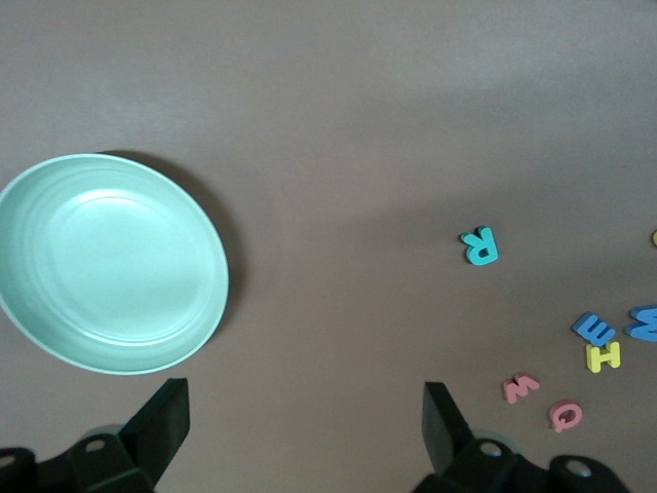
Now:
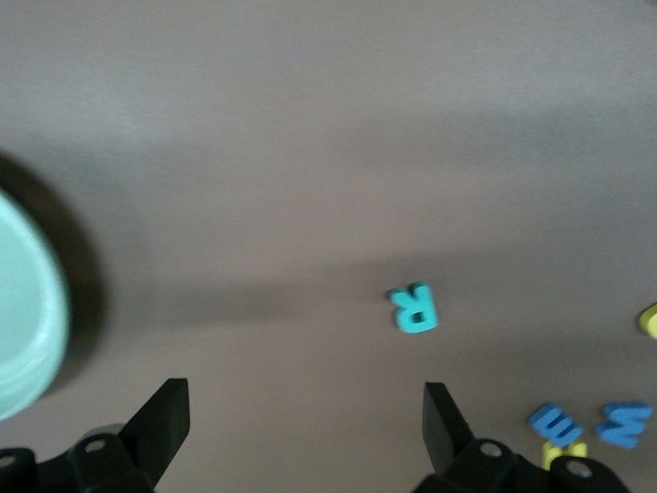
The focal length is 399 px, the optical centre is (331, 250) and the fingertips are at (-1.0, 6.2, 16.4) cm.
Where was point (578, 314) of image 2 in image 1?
[604, 239]
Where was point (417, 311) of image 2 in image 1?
[483, 247]
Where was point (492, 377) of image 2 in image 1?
[543, 295]
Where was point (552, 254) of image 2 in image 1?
[579, 193]
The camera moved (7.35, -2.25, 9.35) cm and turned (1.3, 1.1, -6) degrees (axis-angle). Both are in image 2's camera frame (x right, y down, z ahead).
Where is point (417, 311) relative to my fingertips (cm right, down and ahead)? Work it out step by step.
Match in image 1: (483, 247)
Lens distortion: small
Corrected for the turn = (483, 247) rotated by (-1.3, -1.1, 6) degrees = (473, 271)
Parallax in x = 473 − 417 = 56 px
Pixels from centre = 473 − 331 = 142 px
Depth = (focal length × move right − pixels from centre × move ahead) / parallax = (399 × 7.35 − 142 × 9.35) / 56 = (2932.65 − 1327.7) / 56 = 1604.95 / 56 = 28.7 cm
Right of the camera = (x − centre x) × depth / focal length = (417 − 331) × 28.7 / 399 = 6.2 cm
Down from the camera = (y − centre y) × depth / focal length = (311 − 250) × 28.7 / 399 = 4.4 cm
Offset = (right, down, depth) − fingertips = (6.2, 4.4, 28.7) − (-1.0, 6.2, 16.4) = (7.2, -1.8, 12.3) cm
Between the fingers? no
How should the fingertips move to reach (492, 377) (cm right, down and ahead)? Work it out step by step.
Match in image 1: (543, 295)
Lens distortion: small
Corrected for the turn = (543, 295) rotated by (-1.3, -1.1, 6) degrees = (528, 325)
Parallax in y = 325 − 377 = -52 px
Pixels from centre = 325 − 250 = 75 px
Depth = (focal length × move down − pixels from centre × move ahead) / parallax = (399 × (-2.25) − 75 × 9.35) / (-52) = (-897.75 − 701.25) / (-52) = -1599 / (-52) = 30.8 cm
Right of the camera = (x − centre x) × depth / focal length = (492 − 331) × 30.8 / 399 = 12.4 cm
Down from the camera = (y − centre y) × depth / focal length = (377 − 250) × 30.8 / 399 = 9.8 cm
Offset = (right, down, depth) − fingertips = (12.4, 9.8, 30.8) − (-1.0, 6.2, 16.4) = (13.4, 3.6, 14.4) cm
Between the fingers? no
